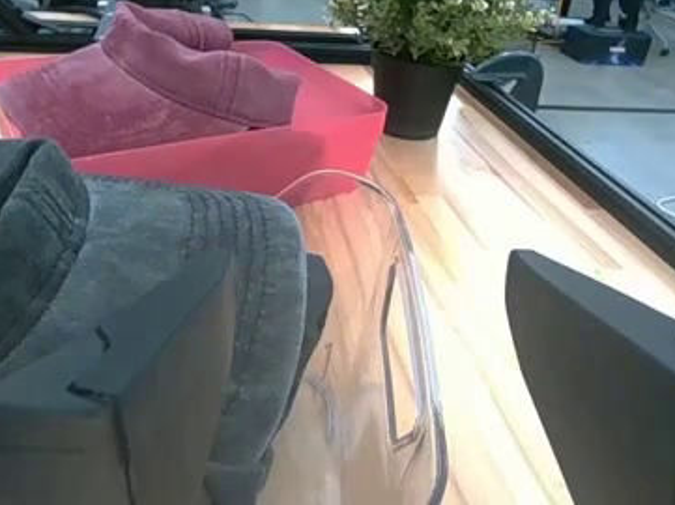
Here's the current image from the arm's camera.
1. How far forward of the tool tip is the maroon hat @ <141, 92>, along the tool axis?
Around 289 millimetres.
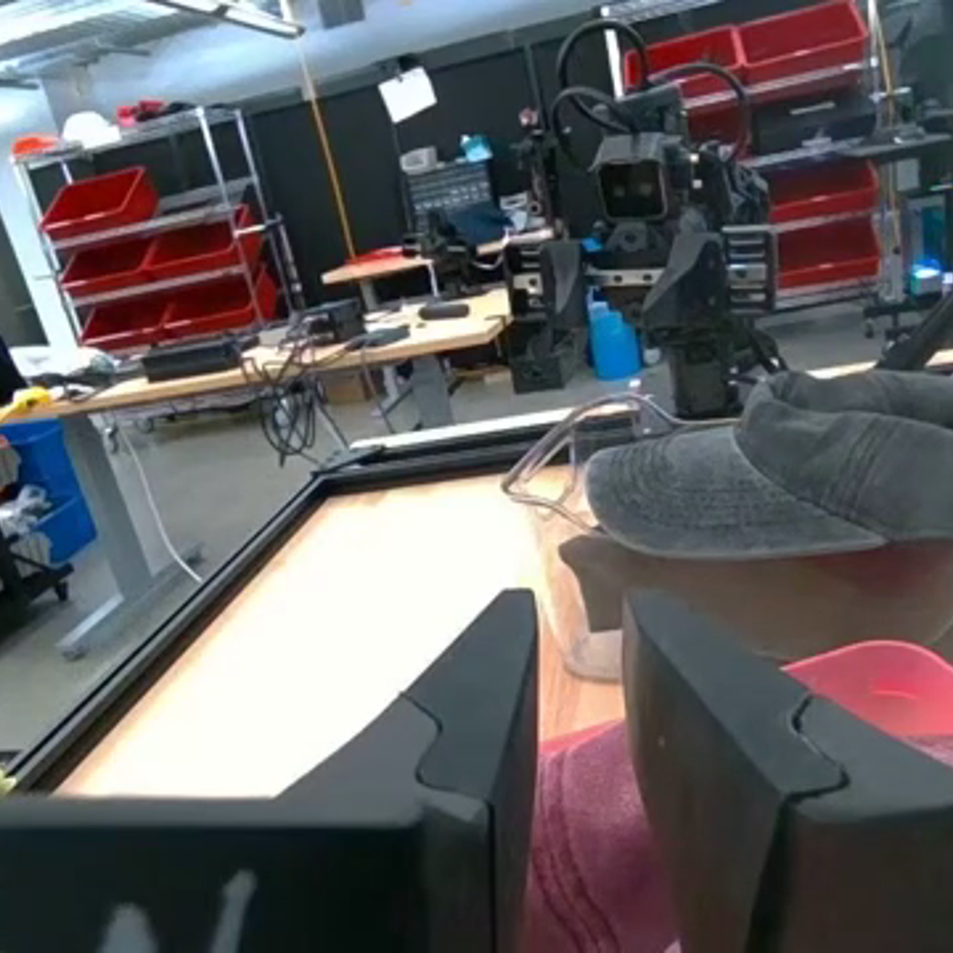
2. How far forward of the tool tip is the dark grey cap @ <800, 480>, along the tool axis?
Around 252 millimetres.
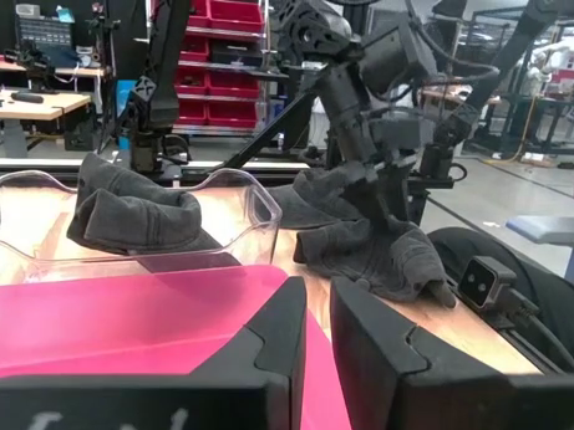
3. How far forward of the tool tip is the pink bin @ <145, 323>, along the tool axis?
Around 177 millimetres.
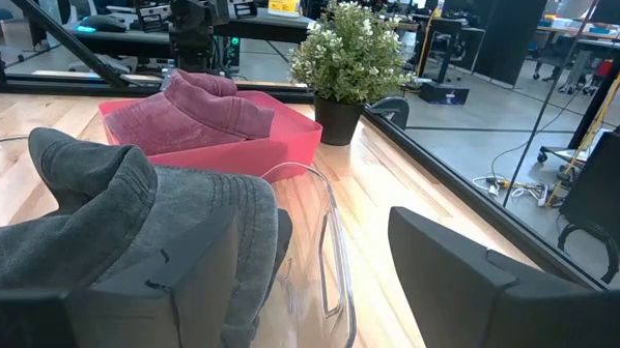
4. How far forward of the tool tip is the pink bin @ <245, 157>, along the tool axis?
Around 280 millimetres.
